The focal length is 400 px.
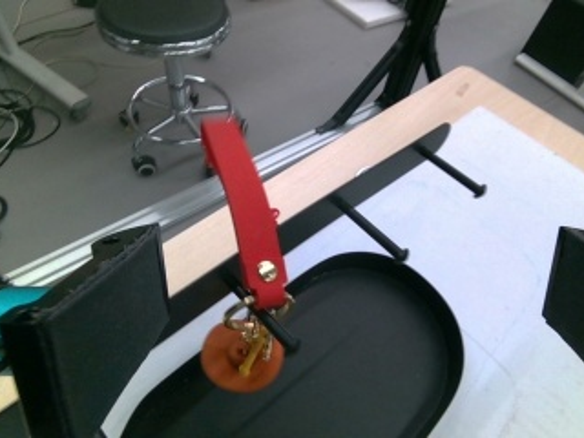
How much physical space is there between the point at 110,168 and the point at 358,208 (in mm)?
1034

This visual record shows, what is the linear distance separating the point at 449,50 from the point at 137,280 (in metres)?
2.191

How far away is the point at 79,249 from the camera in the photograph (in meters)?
1.072

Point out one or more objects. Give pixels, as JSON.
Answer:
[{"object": "black rack", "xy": [365, 227]}, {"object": "orange disc", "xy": [238, 356]}, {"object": "red strap keyring", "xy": [243, 227]}]

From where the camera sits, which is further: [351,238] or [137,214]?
[137,214]

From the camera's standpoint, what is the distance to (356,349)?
1.098 feet

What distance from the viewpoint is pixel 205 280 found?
151 millimetres

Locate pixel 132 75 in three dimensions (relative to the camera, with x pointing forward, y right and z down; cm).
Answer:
(150.8, -59.2, -53.4)

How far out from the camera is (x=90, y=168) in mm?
1231

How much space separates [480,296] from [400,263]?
0.320 feet

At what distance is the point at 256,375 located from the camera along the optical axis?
19.8cm

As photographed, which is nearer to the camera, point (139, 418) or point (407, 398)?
point (139, 418)

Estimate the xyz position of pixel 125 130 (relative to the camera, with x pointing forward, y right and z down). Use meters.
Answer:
(1.340, -0.549, -0.292)

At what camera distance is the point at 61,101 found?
4.273 feet

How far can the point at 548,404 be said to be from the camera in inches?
12.69

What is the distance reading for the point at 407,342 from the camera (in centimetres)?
34.3

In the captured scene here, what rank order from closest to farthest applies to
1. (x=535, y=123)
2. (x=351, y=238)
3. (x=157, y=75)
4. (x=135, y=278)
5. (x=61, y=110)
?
(x=135, y=278) → (x=351, y=238) → (x=535, y=123) → (x=61, y=110) → (x=157, y=75)

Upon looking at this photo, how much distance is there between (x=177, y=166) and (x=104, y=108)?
1.222ft
